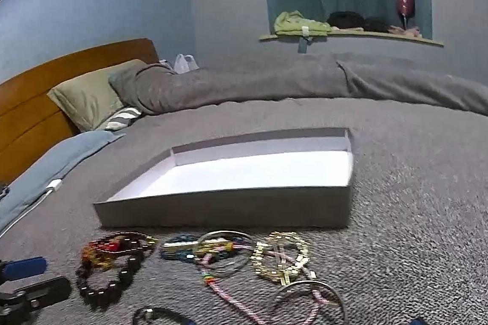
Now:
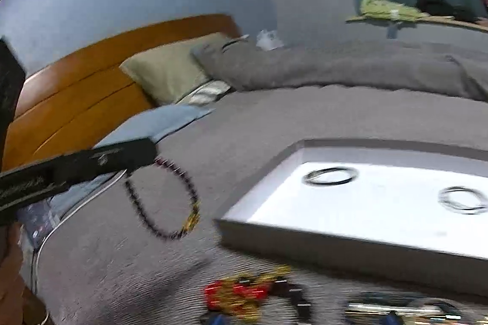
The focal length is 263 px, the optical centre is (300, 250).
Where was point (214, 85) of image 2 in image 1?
[128, 111]
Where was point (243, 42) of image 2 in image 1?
[158, 67]
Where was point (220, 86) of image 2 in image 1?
[133, 111]
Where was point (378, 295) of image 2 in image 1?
[186, 235]
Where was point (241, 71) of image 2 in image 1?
[152, 96]
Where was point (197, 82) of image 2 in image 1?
[114, 108]
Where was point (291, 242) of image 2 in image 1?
[135, 210]
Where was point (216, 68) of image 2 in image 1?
[130, 94]
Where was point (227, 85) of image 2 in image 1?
[139, 110]
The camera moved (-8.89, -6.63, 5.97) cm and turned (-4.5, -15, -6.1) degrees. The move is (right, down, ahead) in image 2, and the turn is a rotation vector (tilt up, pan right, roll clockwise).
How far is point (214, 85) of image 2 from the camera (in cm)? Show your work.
Same point in image 1: (128, 111)
Lens distortion: too large to triangulate
Estimated depth ≈ 93.5 cm
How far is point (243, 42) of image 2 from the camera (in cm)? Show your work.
Same point in image 1: (158, 67)
Lens distortion: too large to triangulate
Estimated depth ≈ 99.0 cm
